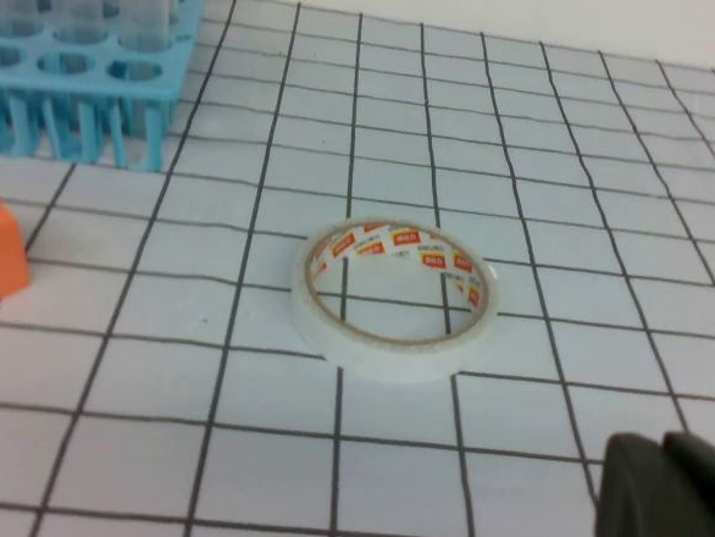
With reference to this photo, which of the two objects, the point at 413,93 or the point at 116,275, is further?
the point at 413,93

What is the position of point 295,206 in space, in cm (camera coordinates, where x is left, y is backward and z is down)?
(3.1, -37.4, -3.1)

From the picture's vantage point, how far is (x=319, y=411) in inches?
11.15

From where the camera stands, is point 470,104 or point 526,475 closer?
point 526,475

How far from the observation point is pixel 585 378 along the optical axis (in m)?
0.318

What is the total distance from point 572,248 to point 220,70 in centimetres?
24.0

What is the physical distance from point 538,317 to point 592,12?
0.315 m

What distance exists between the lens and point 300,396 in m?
0.287

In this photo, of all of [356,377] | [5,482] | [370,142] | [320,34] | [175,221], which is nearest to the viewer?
[5,482]

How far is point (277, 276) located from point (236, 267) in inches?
0.76

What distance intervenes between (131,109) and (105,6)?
61mm

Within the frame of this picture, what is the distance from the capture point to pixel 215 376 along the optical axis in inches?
11.34

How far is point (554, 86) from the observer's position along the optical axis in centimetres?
51.9

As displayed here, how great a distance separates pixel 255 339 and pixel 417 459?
0.083m

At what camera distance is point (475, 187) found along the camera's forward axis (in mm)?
413

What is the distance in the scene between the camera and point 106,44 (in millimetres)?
372

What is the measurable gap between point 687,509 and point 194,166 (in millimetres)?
334

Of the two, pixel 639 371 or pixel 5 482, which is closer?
pixel 5 482

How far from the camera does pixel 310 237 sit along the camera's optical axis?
1.099 ft

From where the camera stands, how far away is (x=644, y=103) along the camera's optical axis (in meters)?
0.522

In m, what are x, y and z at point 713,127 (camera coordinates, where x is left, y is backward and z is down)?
(-0.242, -0.510, -0.096)

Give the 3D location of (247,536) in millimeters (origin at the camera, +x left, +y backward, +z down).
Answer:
(36, -243, 89)

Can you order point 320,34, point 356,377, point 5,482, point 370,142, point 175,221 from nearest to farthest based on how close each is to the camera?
point 5,482, point 356,377, point 175,221, point 370,142, point 320,34
